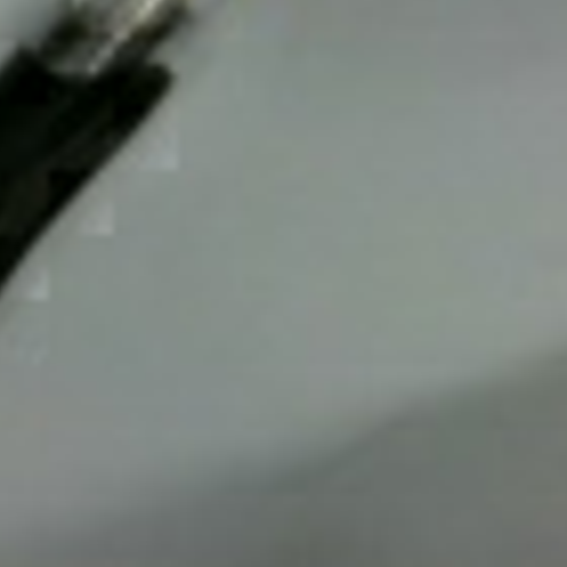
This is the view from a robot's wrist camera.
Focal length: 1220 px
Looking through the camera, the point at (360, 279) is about 147 millimeters away.
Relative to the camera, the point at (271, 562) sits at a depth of 161 millimeters.
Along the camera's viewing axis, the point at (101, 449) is 153 millimeters out.
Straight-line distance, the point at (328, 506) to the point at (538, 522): 28 millimeters.
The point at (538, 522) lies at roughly 161 millimeters from the camera.
